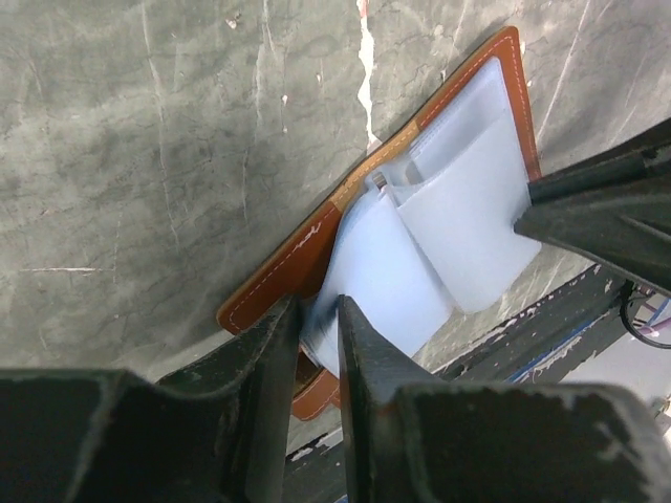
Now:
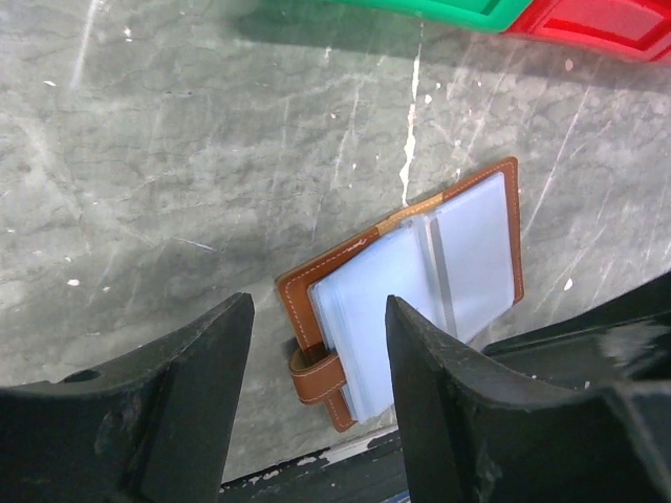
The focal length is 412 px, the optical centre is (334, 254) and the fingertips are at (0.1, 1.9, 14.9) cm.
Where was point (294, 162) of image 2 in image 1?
[185, 115]
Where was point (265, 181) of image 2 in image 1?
[147, 154]
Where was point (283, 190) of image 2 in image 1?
[180, 160]
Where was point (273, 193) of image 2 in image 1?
[164, 169]
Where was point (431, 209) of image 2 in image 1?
[403, 148]
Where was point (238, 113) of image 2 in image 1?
[57, 52]
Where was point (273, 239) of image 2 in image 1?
[185, 232]
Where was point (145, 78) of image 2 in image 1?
out of view
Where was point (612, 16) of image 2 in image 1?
out of view
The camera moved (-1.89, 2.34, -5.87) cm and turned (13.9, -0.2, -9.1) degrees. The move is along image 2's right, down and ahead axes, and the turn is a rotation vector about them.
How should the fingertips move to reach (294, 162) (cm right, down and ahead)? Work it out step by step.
In image 1: (185, 115)
Lens distortion: small
Corrected for the turn = (185, 115) rotated by (-13.9, 0.2, 9.1) degrees = (210, 199)
Parallax in x = 210 - 294 = -84 px
Pixels from centre = 210 - 334 = -124 px
Depth = (focal length · move right - pixels from centre · move ahead) / parallax = (412 · (-1.89) - (-124) · (-5.87)) / (-84) = (-778.68 - 727.88) / (-84) = -1506.56 / (-84) = 17.9 cm
Right of the camera = (x - centre x) · depth / focal length = (294 - 334) · 17.9 / 412 = -1.7 cm
Down from the camera = (y - centre y) · depth / focal length = (162 - 254) · 17.9 / 412 = -4.0 cm
Offset = (right, down, depth) - fingertips = (-1.7, -4.0, 17.9) - (0.1, 1.9, 14.9) = (-1.8, -5.9, 3.0) cm
Between the fingers? no
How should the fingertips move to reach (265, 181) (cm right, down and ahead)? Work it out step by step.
In image 1: (147, 154)
Lens distortion: small
Corrected for the turn = (147, 154) rotated by (-13.9, 0.2, 9.1) degrees = (165, 229)
Parallax in x = 165 - 265 = -100 px
Pixels from centre = 165 - 334 = -169 px
Depth = (focal length · move right - pixels from centre · move ahead) / parallax = (412 · (-1.89) - (-169) · (-5.87)) / (-100) = (-778.68 - 992.03) / (-100) = -1770.71 / (-100) = 17.7 cm
Right of the camera = (x - centre x) · depth / focal length = (265 - 334) · 17.7 / 412 = -3.0 cm
Down from the camera = (y - centre y) · depth / focal length = (181 - 254) · 17.7 / 412 = -3.1 cm
Offset = (right, down, depth) - fingertips = (-3.0, -3.1, 17.7) - (0.1, 1.9, 14.9) = (-3.1, -5.0, 2.8) cm
Between the fingers? no
